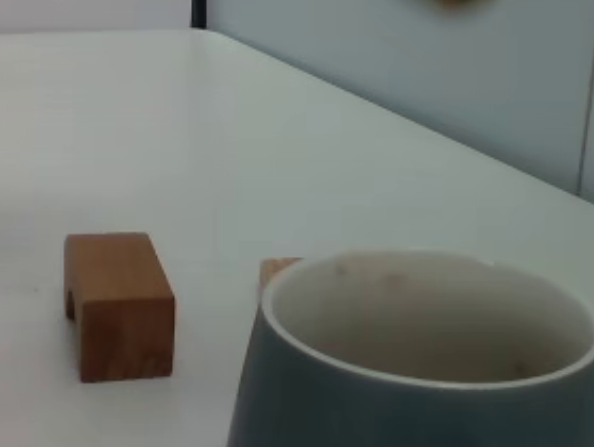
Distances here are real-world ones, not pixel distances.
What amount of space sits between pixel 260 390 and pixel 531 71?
43.8 cm

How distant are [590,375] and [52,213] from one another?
14.07 inches

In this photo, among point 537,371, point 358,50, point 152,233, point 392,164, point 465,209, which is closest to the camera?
point 537,371

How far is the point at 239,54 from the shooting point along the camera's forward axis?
0.901 metres

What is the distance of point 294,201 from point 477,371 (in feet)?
1.002

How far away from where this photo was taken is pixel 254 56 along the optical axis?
898 millimetres

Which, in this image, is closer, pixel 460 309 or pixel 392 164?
pixel 460 309

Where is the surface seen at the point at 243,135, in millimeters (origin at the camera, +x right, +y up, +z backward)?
(-29, 49, -718)

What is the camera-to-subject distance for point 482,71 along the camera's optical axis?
0.714 metres

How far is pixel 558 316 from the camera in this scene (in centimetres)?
30.2

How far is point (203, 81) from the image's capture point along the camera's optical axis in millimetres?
817

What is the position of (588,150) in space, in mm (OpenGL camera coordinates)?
(150, 38, -653)

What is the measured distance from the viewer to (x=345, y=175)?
0.662 metres

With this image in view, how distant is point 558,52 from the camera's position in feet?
2.165

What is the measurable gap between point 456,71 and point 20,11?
32.4 cm

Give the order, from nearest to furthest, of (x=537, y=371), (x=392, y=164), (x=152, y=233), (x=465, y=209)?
(x=537, y=371) < (x=152, y=233) < (x=465, y=209) < (x=392, y=164)

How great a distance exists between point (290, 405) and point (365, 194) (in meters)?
0.371

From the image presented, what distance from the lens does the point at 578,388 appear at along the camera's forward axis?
0.864 feet

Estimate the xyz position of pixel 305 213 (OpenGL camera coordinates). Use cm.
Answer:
(0.4, 0.4, -60.5)

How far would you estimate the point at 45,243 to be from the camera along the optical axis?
0.548 m

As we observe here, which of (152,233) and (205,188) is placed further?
(205,188)

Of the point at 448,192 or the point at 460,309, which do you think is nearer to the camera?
the point at 460,309

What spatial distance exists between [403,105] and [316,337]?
0.485m
